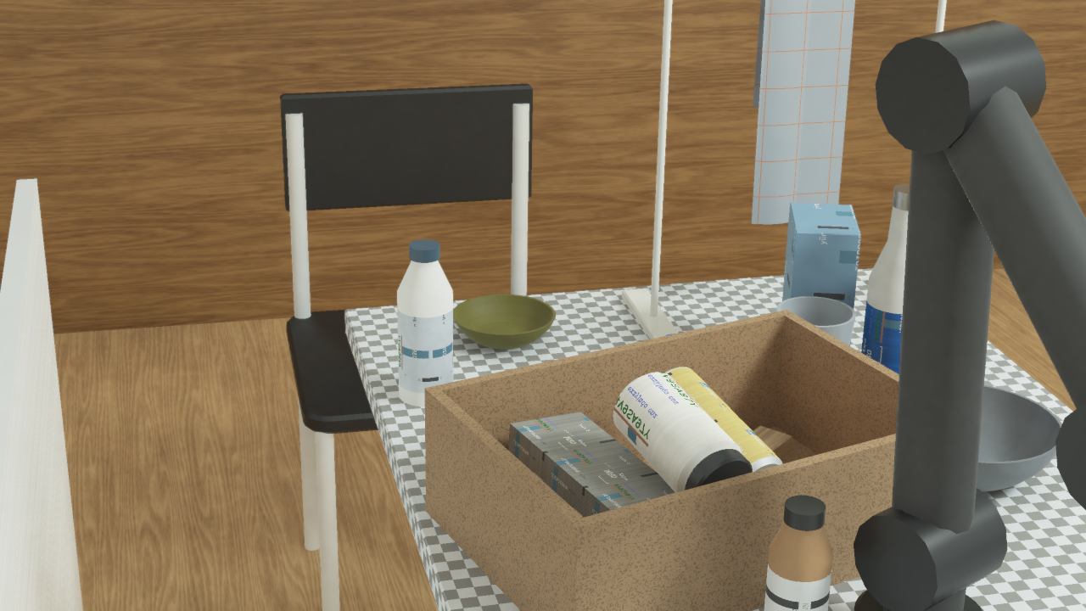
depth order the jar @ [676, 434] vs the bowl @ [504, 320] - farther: bowl
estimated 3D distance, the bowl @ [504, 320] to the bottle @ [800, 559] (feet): 2.2
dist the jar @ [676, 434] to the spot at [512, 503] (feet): 0.5
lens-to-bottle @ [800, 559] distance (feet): 4.0
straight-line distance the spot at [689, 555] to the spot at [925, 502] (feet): 0.6
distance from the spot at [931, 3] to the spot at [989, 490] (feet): 9.1
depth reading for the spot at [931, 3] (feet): 13.3
